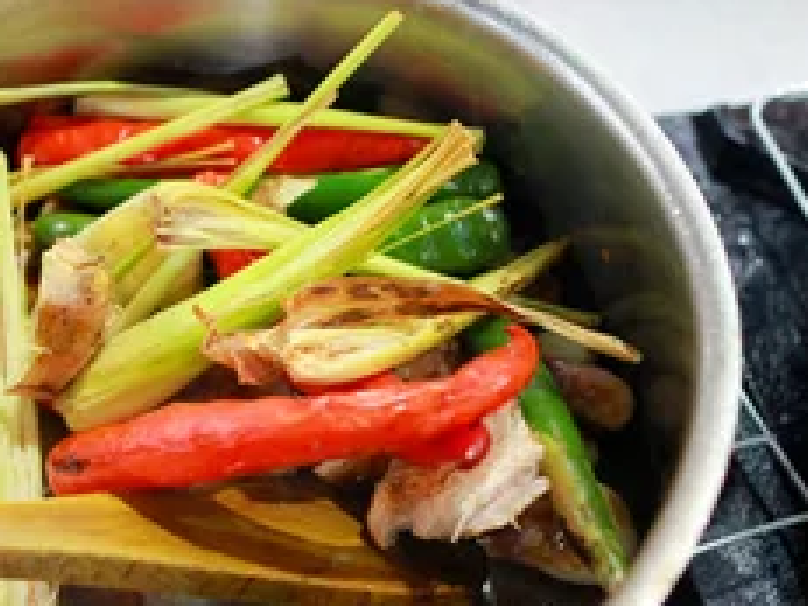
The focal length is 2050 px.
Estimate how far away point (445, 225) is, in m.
0.543
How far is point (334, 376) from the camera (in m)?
0.484
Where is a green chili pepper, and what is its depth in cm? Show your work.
Location: (564, 467)
Edge pixels: (491, 320), (620, 579)
Apparent size = √((620 - 491)² + (579 - 320)²) = 289 px
True size ≈ 7.1 cm
Distance = focal length · true size / apparent size = 2050 · 7.1 / 289 = 50.4 cm
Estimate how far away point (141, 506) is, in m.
0.482
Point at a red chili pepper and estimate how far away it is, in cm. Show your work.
Location: (285, 429)
Edge pixels: (50, 474), (533, 373)
Apparent size = √((533 - 50)² + (474 - 373)²) = 493 px
True size ≈ 11.5 cm
Distance = focal length · true size / apparent size = 2050 · 11.5 / 493 = 47.8 cm
